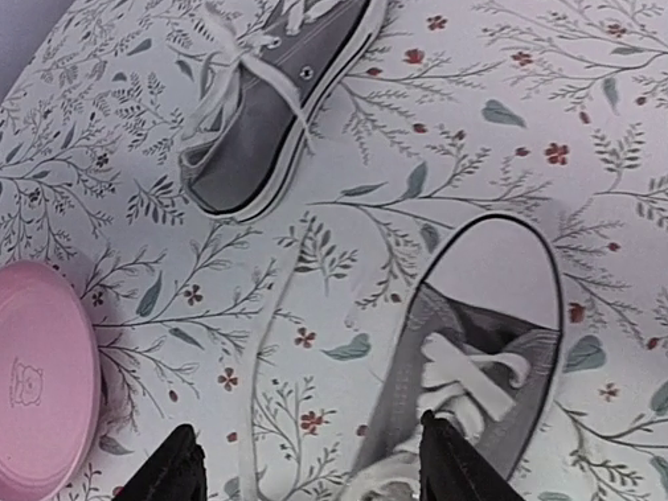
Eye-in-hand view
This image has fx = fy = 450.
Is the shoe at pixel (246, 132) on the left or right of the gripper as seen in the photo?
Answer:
left
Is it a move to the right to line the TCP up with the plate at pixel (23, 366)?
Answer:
no
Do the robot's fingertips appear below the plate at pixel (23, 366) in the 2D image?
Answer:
yes
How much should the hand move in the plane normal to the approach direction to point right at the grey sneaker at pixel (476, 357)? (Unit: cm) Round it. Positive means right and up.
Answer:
7, -4
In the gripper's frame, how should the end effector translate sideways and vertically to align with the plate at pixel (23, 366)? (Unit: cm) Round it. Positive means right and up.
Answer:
-23, -16
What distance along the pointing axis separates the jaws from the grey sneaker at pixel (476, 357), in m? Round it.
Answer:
0.07
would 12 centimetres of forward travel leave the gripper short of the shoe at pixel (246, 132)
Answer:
yes
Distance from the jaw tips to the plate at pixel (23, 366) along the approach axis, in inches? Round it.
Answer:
6
